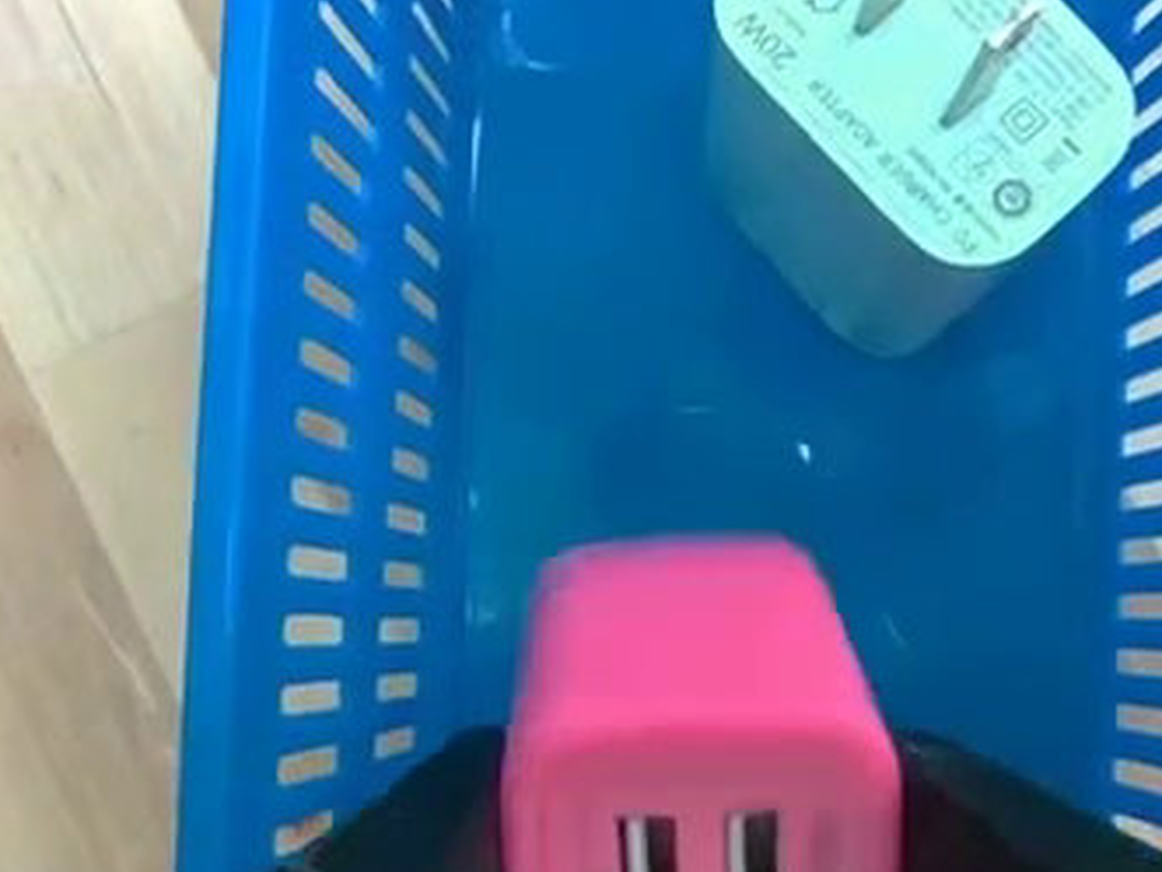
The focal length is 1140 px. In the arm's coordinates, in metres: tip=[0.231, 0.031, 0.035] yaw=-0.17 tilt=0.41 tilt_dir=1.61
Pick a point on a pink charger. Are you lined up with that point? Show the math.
Pink charger: at (698, 842)
Going straight down, the gripper lands at: (715, 781)
Error right in the image: about -0.002 m
Error up in the image: about -0.002 m
Image right, in the arm's axes = (cos(yaw), sin(yaw)) = (cos(-0.17), sin(-0.17)) = (0.986, -0.169)
Image up, in the arm's axes = (-sin(yaw), cos(yaw)) = (0.169, 0.986)
Move = error right * image right + error up * image up = -0.002 * (0.986, -0.169) + (-0.002) * (0.169, 0.986) = (-0.002, -0.002) m
New position = tip + move = (0.231, 0.031) + (-0.002, -0.002) = (0.229, 0.029) m
Distance to move = sqrt((-0.002)^2 + (-0.002)^2) = 0.003 m
Lined up (within 0.02 m)? 0.003 < 0.02, so yes
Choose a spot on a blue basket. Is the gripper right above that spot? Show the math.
Blue basket: at (281, 495)
Going straight down, the gripper lands at: (715, 781)
Error right in the image: about -0.042 m
Error up in the image: about 0.027 m
Image right, in the arm's axes = (cos(yaw), sin(yaw)) = (cos(-0.17), sin(-0.17)) = (0.986, -0.169)
Image up, in the arm's axes = (-sin(yaw), cos(yaw)) = (0.169, 0.986)
Move = error right * image right + error up * image up = -0.042 * (0.986, -0.169) + 0.027 * (0.169, 0.986) = (-0.037, 0.034) m
New position = tip + move = (0.231, 0.031) + (-0.037, 0.034) = (0.194, 0.065) m
Distance to move = sqrt((-0.037)^2 + 0.034^2) = 0.050 m
Lined up (within 0.02 m)? 0.050 >= 0.02, so no
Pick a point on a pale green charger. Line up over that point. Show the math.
Pale green charger: at (915, 145)
Going straight down, the gripper lands at: (715, 781)
Error right in the image: about 0.020 m
Error up in the image: about 0.064 m
Image right, in the arm's axes = (cos(yaw), sin(yaw)) = (cos(-0.17), sin(-0.17)) = (0.986, -0.169)
Image up, in the arm's axes = (-sin(yaw), cos(yaw)) = (0.169, 0.986)
Move = error right * image right + error up * image up = 0.020 * (0.986, -0.169) + 0.064 * (0.169, 0.986) = (0.031, 0.060) m
New position = tip + move = (0.231, 0.031) + (0.031, 0.060) = (0.262, 0.091) m
Distance to move = sqrt(0.031^2 + 0.060^2) = 0.068 m
Lined up to begin with (within 0.02 m)? 0.068 >= 0.02, so no
